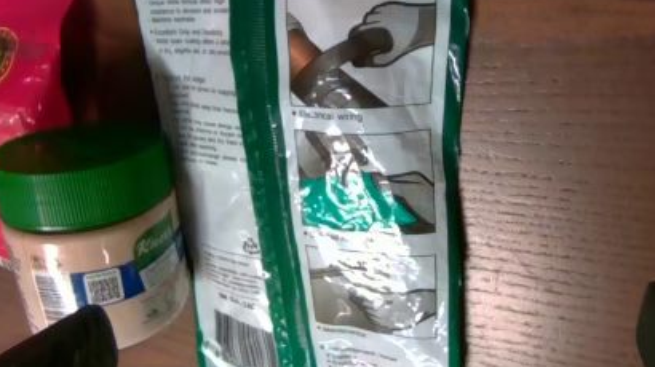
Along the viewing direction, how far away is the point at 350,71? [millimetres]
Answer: 172 millimetres.
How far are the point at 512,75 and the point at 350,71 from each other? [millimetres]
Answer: About 54 millimetres apart.
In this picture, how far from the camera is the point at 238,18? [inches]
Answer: I'd say 7.2 inches.
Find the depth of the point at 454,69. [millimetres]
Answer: Roughly 171 millimetres.
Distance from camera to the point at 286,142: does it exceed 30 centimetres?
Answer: no
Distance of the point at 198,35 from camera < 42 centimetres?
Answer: yes
